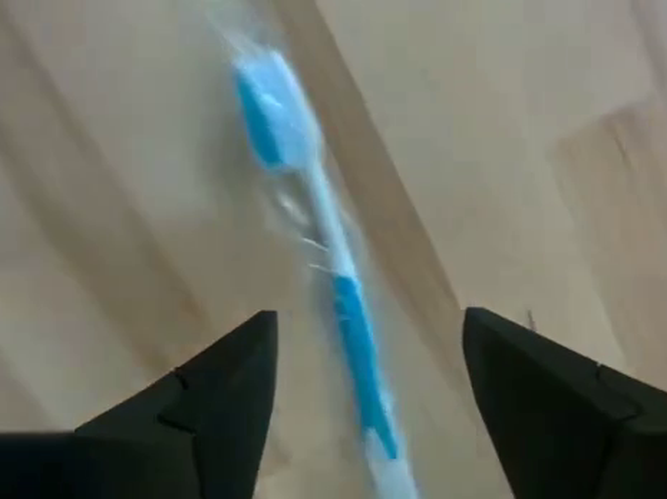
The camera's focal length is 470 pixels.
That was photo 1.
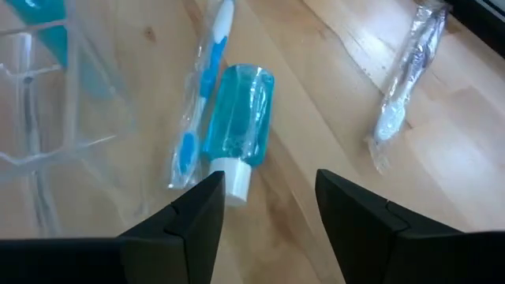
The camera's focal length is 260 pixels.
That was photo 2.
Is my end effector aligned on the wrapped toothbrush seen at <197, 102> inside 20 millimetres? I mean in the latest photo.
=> no
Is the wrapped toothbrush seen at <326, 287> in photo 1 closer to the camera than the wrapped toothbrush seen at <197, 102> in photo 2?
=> yes
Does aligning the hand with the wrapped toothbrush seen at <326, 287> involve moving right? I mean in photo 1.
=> no
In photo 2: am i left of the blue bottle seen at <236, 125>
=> no
